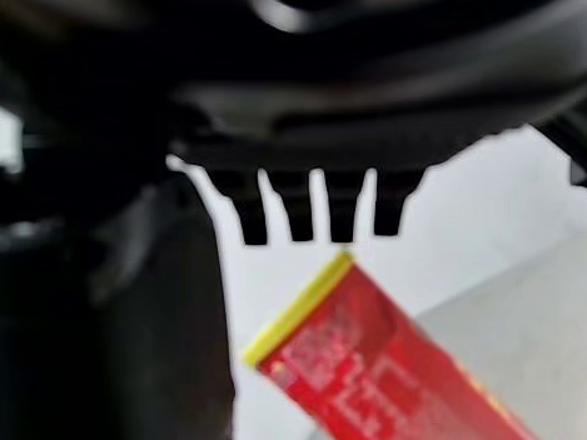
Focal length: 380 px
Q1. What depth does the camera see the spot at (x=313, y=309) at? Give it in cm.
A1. around 15.2 cm

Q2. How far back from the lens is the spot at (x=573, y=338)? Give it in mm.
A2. around 319 mm

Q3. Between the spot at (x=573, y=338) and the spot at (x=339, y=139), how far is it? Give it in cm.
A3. around 38.0 cm

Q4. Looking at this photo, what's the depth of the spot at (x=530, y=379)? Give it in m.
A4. around 0.331 m

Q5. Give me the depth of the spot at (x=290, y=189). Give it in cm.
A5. around 11.5 cm

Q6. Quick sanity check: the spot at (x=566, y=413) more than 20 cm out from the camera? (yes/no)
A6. yes

